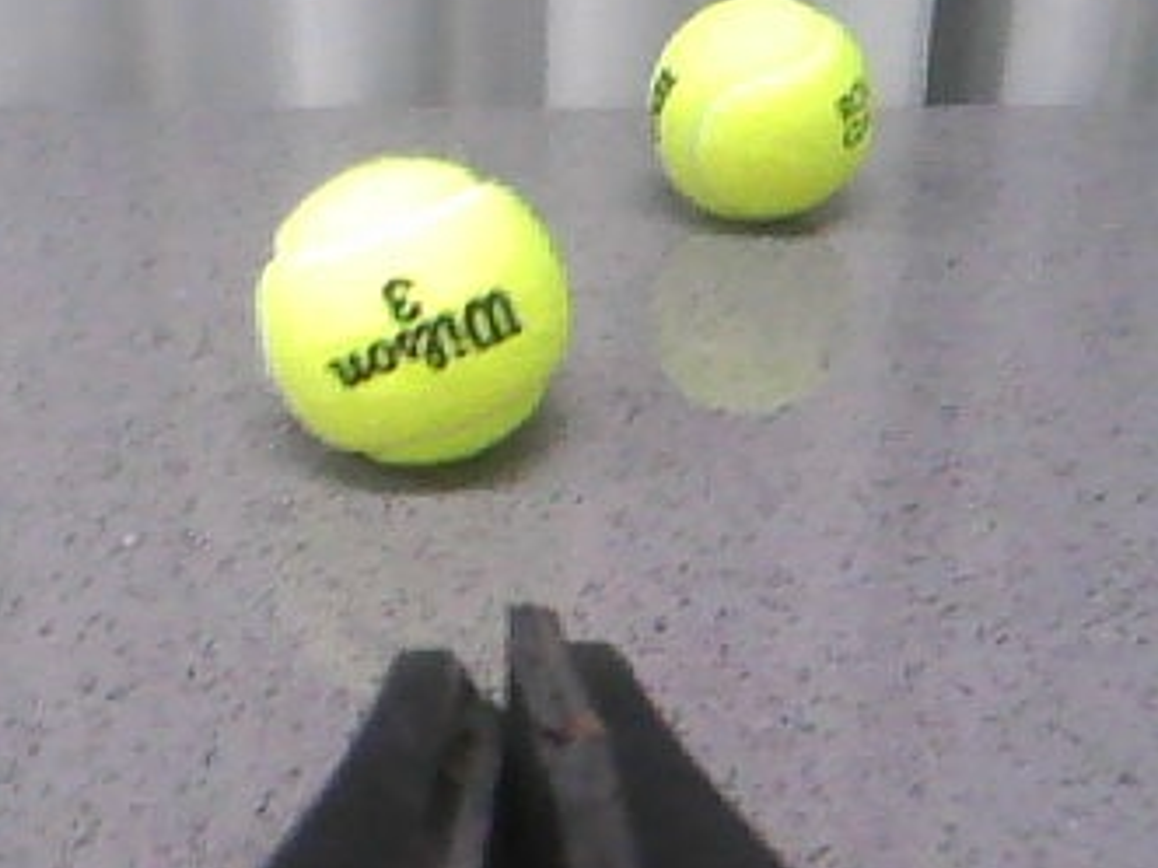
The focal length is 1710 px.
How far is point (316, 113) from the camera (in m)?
0.646
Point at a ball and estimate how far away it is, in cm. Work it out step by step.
Location: (411, 306)
Edges: (257, 311), (568, 311)
Apparent size = 568 − 257 = 311 px
Actual size ≈ 6.7 cm
Depth = focal length × actual size ÷ apparent size = 1710 × 6.7 ÷ 311 = 36.8 cm
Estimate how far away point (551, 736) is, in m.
0.102
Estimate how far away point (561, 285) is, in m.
0.377
